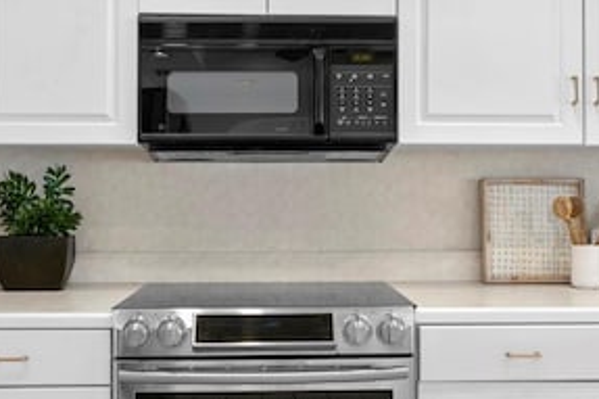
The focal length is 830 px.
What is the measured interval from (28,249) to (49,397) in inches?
22.9

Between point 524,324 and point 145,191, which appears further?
point 145,191

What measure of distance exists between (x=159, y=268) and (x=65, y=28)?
834mm

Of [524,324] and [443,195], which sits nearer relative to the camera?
[524,324]

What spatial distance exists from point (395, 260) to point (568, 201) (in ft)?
1.93

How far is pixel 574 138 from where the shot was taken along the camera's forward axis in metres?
2.40

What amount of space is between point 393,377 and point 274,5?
1089 millimetres

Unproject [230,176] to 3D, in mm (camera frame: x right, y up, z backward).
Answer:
(-228, 77, -2744)

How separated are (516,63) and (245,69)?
0.79 metres

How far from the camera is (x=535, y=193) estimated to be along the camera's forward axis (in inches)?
107

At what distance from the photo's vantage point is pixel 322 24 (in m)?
2.36

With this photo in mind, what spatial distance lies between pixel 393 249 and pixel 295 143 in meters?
0.57

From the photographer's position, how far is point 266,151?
2.45 metres

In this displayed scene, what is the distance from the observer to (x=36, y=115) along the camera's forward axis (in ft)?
7.78

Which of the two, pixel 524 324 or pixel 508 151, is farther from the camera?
pixel 508 151

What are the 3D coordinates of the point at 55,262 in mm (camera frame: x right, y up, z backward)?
(-736, -188, -2505)

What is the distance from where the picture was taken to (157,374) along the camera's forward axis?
2046 mm

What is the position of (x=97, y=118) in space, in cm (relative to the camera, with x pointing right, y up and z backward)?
(-58, 23, -237)

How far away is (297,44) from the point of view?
236cm

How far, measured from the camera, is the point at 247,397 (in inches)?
81.4

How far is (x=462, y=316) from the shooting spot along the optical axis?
6.92ft
